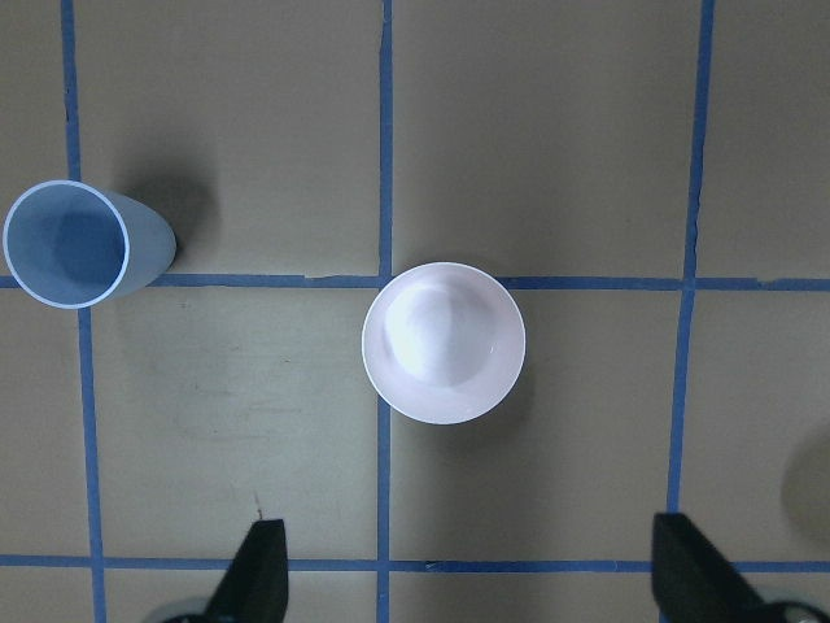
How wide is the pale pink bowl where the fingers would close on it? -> roughly 12.0 centimeters
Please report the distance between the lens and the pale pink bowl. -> The depth is 47.3 centimeters.
